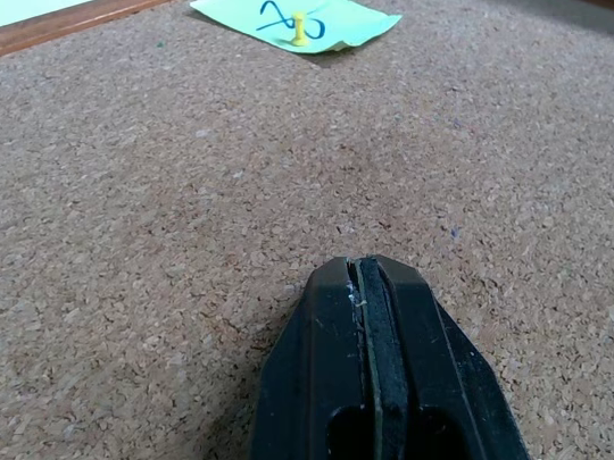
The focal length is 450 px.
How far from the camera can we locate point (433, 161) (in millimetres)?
135

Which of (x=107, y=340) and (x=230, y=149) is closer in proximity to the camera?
(x=107, y=340)

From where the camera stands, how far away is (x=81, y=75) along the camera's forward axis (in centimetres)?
15.9

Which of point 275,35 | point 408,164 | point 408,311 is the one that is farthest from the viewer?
point 275,35

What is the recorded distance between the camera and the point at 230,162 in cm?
13.0

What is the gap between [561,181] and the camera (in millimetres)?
132

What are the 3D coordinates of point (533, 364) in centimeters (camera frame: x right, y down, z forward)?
(4.7, 2.8, 9.2)

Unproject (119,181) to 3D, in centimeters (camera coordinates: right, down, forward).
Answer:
(-5.1, -1.3, 12.3)

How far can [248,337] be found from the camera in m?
0.093

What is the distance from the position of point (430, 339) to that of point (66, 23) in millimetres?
191

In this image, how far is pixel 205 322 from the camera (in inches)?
3.76

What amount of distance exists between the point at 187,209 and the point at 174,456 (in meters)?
0.060

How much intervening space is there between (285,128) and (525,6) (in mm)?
160

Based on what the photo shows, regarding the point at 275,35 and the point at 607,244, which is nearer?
the point at 607,244

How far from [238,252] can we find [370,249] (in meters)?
0.032

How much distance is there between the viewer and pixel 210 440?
0.080m

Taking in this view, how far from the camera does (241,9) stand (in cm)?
19.9

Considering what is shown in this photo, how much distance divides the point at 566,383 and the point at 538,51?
5.99 inches

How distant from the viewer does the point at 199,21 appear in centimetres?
19.1

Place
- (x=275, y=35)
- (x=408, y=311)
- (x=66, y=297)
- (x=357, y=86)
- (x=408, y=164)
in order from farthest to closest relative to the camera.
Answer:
(x=275, y=35), (x=357, y=86), (x=408, y=164), (x=66, y=297), (x=408, y=311)

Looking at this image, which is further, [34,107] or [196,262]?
[34,107]

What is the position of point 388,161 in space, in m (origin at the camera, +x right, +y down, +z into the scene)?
(0.024, -0.020, 0.134)
